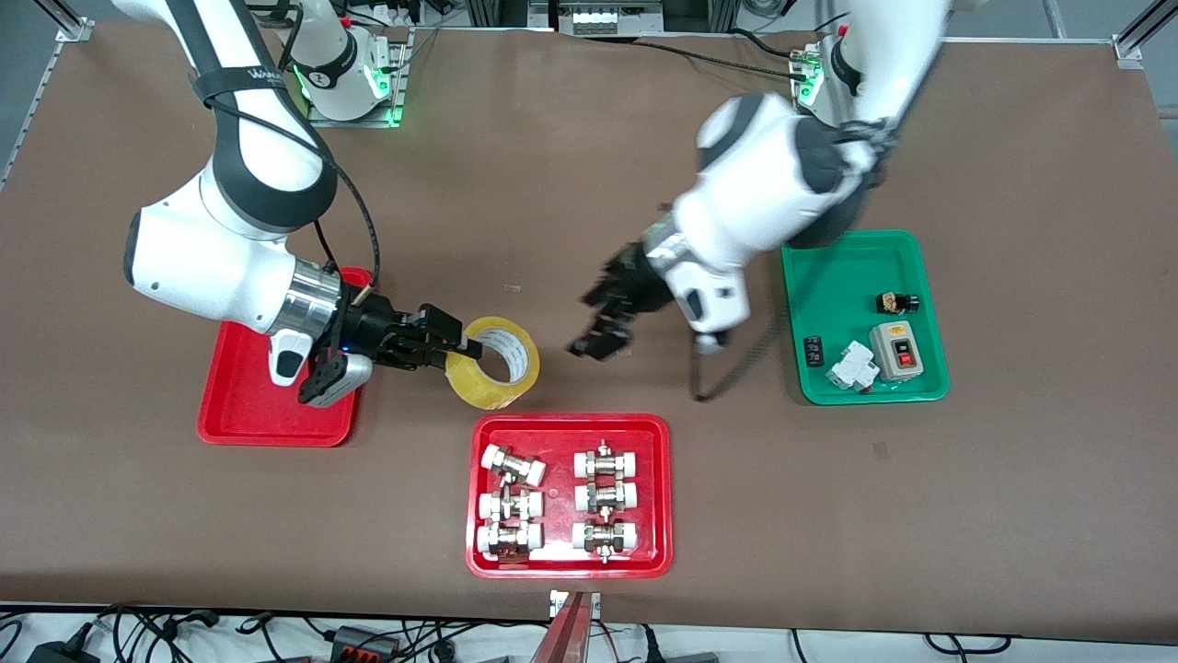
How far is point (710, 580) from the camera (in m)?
0.979
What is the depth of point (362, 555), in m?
0.991
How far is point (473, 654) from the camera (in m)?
0.950
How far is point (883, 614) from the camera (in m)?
0.964
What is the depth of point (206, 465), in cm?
104.0
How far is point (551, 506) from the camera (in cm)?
101.4
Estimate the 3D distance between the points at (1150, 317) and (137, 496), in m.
1.858
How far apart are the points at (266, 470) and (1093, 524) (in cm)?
140.9
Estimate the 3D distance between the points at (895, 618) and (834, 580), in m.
0.107
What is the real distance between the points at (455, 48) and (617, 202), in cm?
52.7
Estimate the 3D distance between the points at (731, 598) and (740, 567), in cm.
5.0
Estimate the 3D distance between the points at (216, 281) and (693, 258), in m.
0.442
